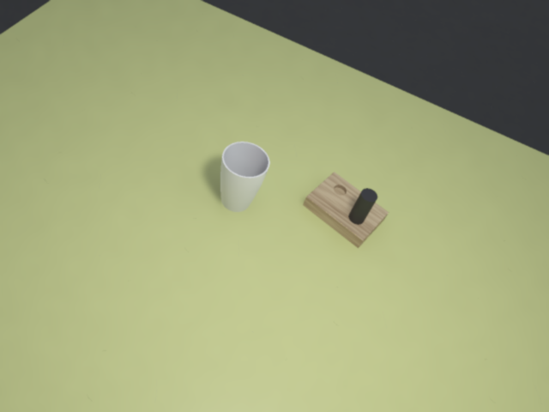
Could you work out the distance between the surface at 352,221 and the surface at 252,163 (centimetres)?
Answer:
16 cm
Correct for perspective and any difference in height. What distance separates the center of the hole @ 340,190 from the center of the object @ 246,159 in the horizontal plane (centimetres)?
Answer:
15 cm
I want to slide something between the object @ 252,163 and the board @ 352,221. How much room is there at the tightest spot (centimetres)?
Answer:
7 cm
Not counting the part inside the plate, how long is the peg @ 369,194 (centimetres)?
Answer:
5 cm
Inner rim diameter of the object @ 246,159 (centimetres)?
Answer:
6 cm
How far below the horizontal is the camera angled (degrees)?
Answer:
51°
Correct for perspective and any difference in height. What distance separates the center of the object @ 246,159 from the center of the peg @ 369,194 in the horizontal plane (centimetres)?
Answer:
17 cm
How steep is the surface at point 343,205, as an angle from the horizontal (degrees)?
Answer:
0°
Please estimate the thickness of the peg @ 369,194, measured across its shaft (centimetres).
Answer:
2 cm
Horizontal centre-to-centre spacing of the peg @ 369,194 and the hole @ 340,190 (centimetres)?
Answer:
5 cm
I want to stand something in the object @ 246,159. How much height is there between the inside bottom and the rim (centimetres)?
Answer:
8 cm
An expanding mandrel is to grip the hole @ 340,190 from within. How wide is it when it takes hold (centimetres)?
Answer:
2 cm
